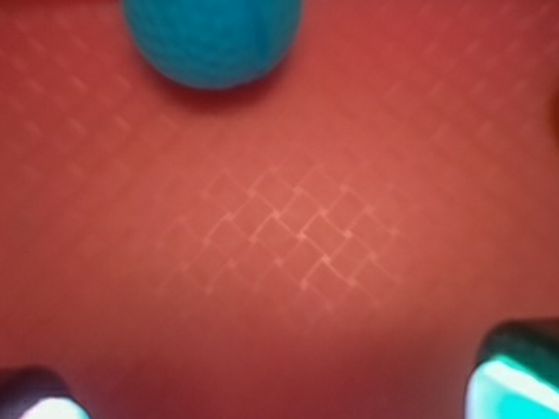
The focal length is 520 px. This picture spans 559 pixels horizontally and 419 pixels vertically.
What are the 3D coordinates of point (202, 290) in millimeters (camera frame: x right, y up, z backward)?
(-19, -20, -129)

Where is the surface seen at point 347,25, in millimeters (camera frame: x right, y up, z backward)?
(18, 50, -140)

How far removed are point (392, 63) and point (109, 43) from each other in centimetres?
7.6

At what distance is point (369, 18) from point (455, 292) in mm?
76

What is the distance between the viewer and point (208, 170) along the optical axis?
13.3 cm

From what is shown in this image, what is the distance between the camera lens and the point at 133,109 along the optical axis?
0.443 feet

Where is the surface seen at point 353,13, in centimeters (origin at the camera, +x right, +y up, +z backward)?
(2.0, 5.3, -14.0)

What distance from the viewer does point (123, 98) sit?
135 mm

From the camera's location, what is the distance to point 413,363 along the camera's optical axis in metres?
0.13

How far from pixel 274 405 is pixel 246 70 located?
79 mm

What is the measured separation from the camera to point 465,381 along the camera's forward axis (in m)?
0.13

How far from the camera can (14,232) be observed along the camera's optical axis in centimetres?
13.0

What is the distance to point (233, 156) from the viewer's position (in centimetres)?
13.4

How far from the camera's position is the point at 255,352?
12.7 cm

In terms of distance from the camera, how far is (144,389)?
0.412 feet

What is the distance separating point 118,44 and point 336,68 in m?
0.06

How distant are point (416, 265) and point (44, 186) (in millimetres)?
97

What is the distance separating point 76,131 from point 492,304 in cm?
11.6
